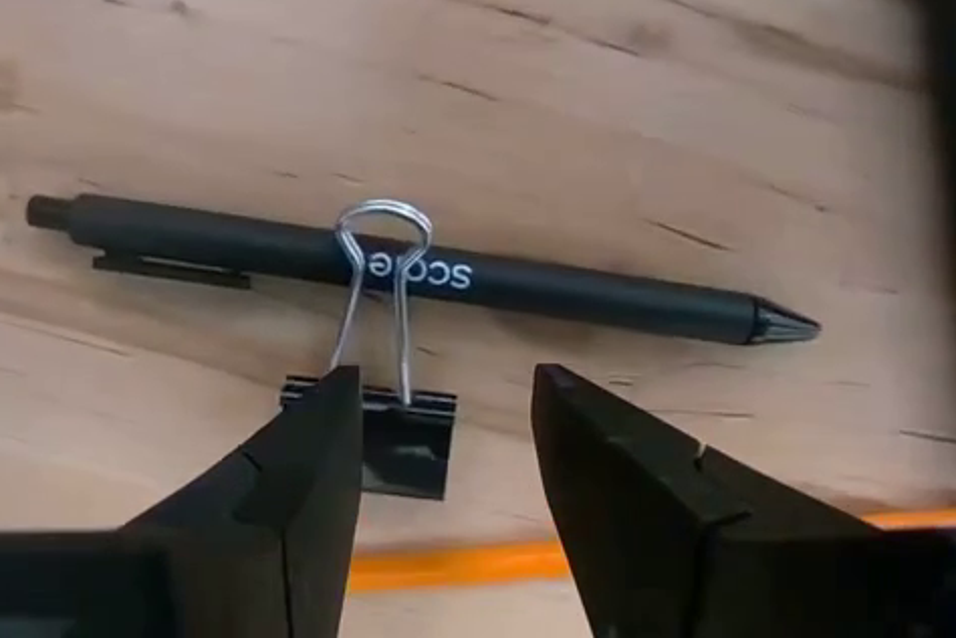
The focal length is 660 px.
Input: If the orange pencil at column 533, row 560 had been mistakenly moved to exactly where the black pen at column 174, row 243 is, which way would it need to go back in the image, right or left?
Output: Right.
Input: If paper is unrolled rightward across the image from beyond both, which of the black pen at column 174, row 243 or the orange pencil at column 533, row 560 vanishes under it second?
Output: The orange pencil.
